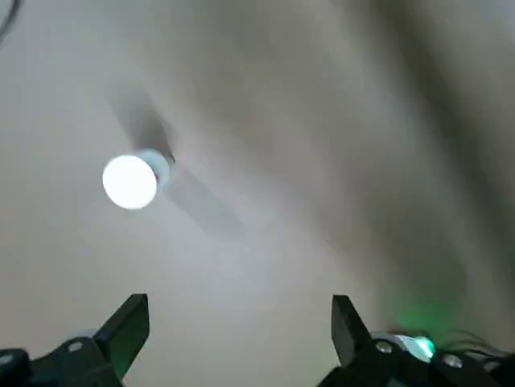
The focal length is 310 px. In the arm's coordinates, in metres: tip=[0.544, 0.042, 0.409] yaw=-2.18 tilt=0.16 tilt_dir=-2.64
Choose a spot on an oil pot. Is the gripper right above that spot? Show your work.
Oil pot: pixel (130, 181)
Where the gripper would land: (224, 181)
Gap right in the image ≈ -0.111 m
Gap up in the image ≈ 0.028 m
Image right, in the arm's axes = (cos(yaw), sin(yaw)) = (cos(-2.18), sin(-2.18)) = (-0.572, -0.820)
Image up, in the arm's axes = (-sin(yaw), cos(yaw)) = (0.820, -0.572)
Move = gap right × image right + gap up × image up = -0.111 × (-0.572, -0.820) + 0.028 × (0.820, -0.572) = (0.086, 0.075) m
Goal = tip + move = (0.544, 0.042) + (0.086, 0.075) = (0.630, 0.117) m
Length of the move = √(0.086² + 0.075²) = 0.114 m
Lined up (within 0.02 m)? 0.114 ≥ 0.02, so no
